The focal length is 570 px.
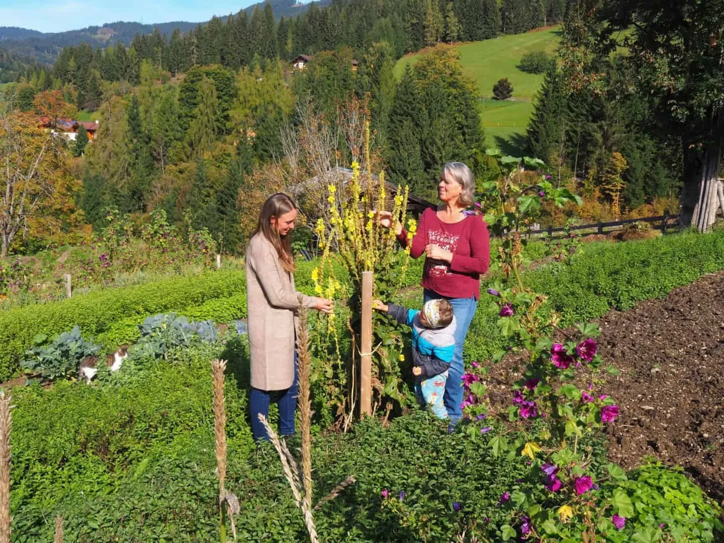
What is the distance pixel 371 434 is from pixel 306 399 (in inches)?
121

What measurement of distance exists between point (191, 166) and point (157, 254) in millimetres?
45499

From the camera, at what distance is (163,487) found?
3344 mm

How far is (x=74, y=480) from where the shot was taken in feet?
12.2

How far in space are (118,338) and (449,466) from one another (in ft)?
18.9

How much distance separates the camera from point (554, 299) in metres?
7.94

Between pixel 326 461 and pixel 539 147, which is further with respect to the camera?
pixel 539 147

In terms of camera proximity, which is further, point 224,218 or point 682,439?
point 224,218

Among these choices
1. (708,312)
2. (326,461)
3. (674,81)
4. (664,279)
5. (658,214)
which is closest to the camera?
(326,461)

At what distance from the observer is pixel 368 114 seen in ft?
105

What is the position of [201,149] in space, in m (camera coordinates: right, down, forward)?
(-16.28, -12.45, 58.34)

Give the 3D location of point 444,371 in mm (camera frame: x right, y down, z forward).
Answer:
(576, 700, 4023)

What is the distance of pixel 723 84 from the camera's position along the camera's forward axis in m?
12.6

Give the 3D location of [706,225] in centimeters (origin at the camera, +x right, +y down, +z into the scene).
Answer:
(890, -118, 1484)

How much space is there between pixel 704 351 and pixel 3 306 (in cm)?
928

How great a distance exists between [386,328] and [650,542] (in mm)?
2281

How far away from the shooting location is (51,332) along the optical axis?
7.26 meters

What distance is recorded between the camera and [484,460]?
355 centimetres

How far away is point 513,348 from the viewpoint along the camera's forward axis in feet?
9.87

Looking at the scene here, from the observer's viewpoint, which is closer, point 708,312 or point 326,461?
point 326,461

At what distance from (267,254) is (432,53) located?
5695cm

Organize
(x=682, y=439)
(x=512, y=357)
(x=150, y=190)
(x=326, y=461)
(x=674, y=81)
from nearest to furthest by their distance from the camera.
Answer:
(x=326, y=461) → (x=682, y=439) → (x=512, y=357) → (x=674, y=81) → (x=150, y=190)

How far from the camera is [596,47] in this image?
14.7 m
